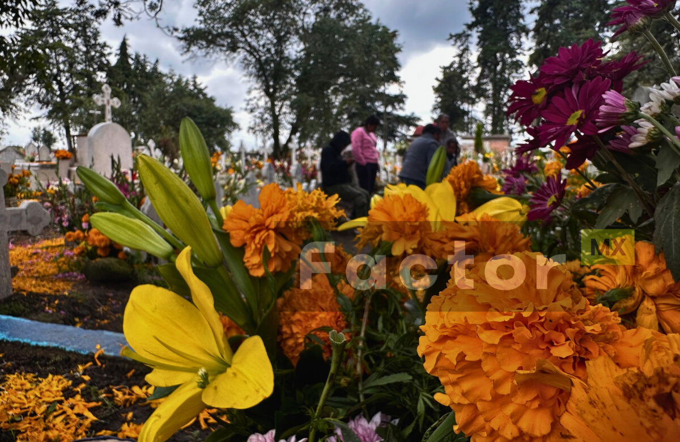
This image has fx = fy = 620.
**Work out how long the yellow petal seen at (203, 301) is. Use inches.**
approximately 3.2 inches

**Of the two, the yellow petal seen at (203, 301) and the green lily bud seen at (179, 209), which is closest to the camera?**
the yellow petal

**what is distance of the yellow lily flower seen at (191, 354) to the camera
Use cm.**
approximately 44.6 centimetres

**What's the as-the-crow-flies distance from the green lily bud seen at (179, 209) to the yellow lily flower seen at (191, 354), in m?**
approximately 0.121 metres

